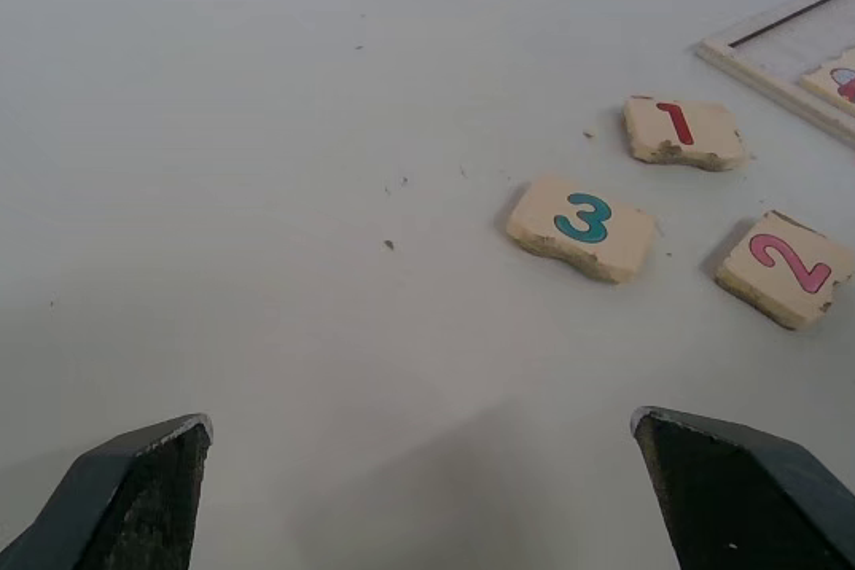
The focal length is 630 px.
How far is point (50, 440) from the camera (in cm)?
12.0
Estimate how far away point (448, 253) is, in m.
0.16
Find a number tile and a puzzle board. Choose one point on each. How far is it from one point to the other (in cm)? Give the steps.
Number tile: pixel (785, 268), depth: about 16.4 cm
Puzzle board: pixel (785, 42), depth: about 24.0 cm
Offset across the image: about 11.3 cm
Depth offset = 24.0 - 16.4 = 7.6 cm
Total distance = sqrt(offset across the image^2 + depth offset^2) = sqrt(11.3^2 + 7.6^2) = 13.6 cm
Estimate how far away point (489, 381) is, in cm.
13.9
